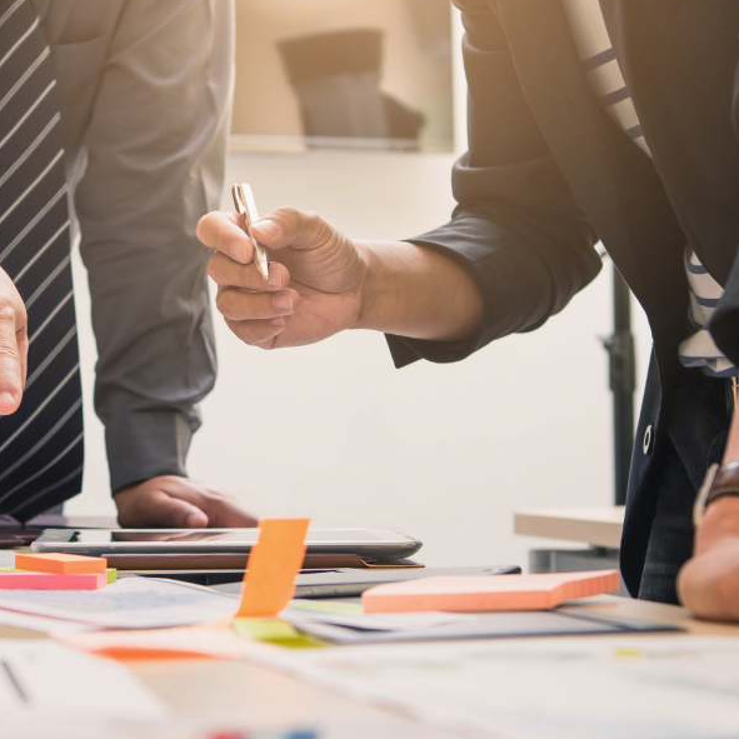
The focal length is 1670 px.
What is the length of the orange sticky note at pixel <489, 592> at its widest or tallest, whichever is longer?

13.4 cm.

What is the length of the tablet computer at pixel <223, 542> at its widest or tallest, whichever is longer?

25.9 cm.

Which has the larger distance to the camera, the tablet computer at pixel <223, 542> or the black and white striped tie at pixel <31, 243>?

The black and white striped tie.

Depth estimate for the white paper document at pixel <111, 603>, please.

89.8 cm.

